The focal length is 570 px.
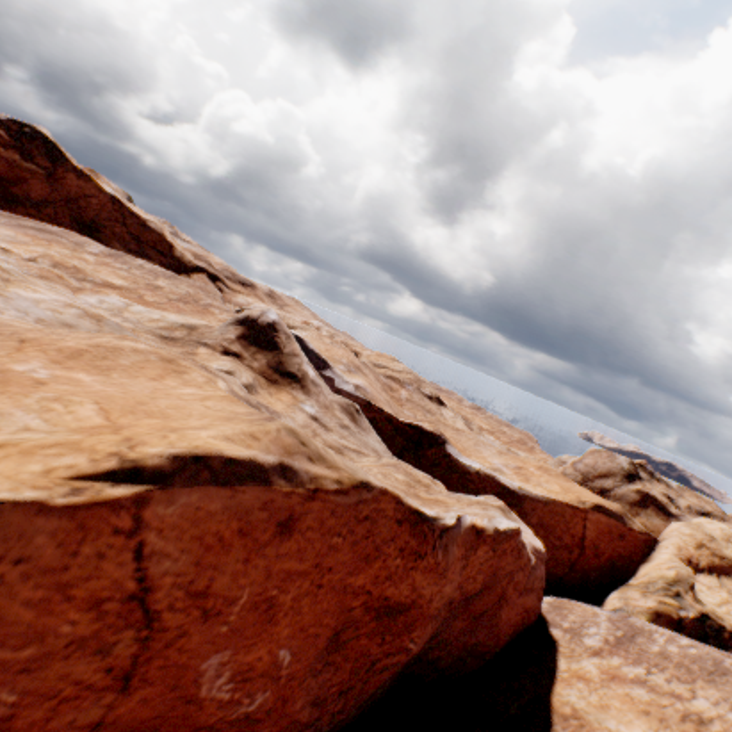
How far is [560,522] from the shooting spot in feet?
109

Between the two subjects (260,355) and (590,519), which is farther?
(590,519)

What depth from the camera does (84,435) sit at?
830cm

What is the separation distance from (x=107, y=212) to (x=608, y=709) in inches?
1913

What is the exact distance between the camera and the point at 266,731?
11239 millimetres

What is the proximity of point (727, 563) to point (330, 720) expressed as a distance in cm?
3142

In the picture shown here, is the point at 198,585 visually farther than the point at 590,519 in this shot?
No

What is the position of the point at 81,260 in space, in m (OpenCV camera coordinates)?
(-15.86, -5.88, 31.74)

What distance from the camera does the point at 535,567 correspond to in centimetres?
2203

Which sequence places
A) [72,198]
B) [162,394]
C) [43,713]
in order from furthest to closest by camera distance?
1. [72,198]
2. [162,394]
3. [43,713]

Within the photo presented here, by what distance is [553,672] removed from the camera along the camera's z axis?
2070cm

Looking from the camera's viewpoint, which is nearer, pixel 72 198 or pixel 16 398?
pixel 16 398

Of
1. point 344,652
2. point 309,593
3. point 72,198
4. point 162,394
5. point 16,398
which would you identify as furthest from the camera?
point 72,198

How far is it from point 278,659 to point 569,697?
1384 cm

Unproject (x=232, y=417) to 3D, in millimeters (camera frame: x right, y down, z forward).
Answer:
(-2422, 930, 10433)

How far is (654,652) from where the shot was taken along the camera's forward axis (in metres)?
21.2

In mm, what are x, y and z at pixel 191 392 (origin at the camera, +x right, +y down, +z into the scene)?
(-3491, 526, 11493)

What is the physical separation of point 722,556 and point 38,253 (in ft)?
142

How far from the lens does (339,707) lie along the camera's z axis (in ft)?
46.8

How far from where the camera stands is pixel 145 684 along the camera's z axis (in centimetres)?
848

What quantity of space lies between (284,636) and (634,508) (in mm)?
45875

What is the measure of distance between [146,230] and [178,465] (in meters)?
48.3

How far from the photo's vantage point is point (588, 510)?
3390cm
